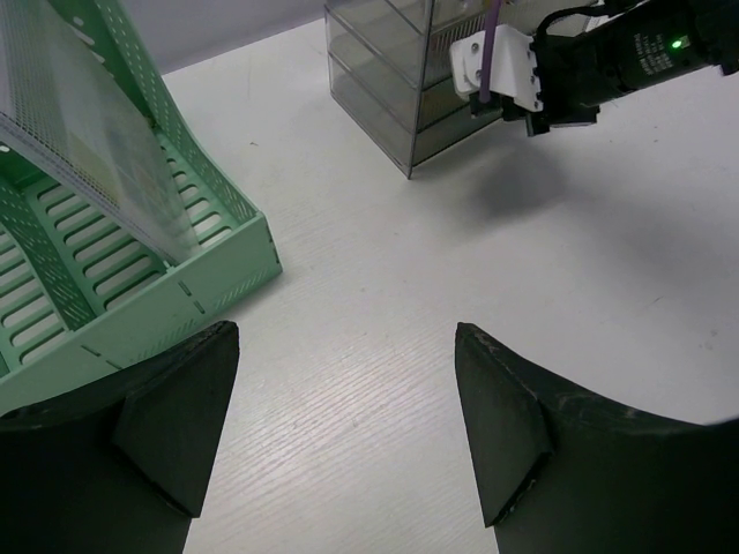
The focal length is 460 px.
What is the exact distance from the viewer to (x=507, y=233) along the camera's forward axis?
17.89 inches

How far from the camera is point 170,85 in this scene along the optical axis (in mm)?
566

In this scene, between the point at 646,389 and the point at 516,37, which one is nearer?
the point at 516,37

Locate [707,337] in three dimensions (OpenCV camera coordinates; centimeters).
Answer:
(31.0, 5.0, 40.1)

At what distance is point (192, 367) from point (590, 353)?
1.235 ft

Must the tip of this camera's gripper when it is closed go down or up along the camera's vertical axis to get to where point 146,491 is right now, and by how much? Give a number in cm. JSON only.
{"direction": "down", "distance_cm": 2.4}

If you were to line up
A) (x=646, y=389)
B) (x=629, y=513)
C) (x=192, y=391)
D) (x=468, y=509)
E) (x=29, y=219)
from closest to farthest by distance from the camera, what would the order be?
(x=629, y=513) → (x=192, y=391) → (x=468, y=509) → (x=646, y=389) → (x=29, y=219)

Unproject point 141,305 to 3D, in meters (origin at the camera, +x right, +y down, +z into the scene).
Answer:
(-0.163, 0.018, 0.336)

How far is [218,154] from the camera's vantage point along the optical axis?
19.97 inches

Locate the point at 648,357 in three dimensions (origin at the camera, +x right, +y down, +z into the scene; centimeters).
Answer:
(25.2, 6.6, 39.3)

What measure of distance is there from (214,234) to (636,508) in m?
0.445

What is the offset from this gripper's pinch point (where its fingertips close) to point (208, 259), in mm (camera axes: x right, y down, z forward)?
(-113, -34, 202)

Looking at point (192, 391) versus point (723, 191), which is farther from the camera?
point (723, 191)

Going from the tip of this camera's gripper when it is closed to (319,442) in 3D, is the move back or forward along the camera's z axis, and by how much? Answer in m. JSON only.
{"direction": "forward", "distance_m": 0.214}

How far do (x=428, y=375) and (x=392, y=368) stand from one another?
0.032m

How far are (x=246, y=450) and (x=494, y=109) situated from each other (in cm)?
33.3

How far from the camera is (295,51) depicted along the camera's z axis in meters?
0.589

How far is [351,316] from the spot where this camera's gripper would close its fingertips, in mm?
265

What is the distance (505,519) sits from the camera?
0.097 meters

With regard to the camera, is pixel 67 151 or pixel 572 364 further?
pixel 572 364

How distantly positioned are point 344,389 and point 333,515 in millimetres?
96

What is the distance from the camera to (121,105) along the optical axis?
0.429 metres

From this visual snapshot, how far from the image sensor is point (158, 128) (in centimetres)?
51.4

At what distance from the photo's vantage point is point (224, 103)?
54.6 centimetres

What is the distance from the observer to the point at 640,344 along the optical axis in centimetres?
39.9

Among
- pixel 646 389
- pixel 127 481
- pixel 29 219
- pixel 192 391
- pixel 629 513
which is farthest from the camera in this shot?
pixel 29 219

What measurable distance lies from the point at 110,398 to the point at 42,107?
259mm
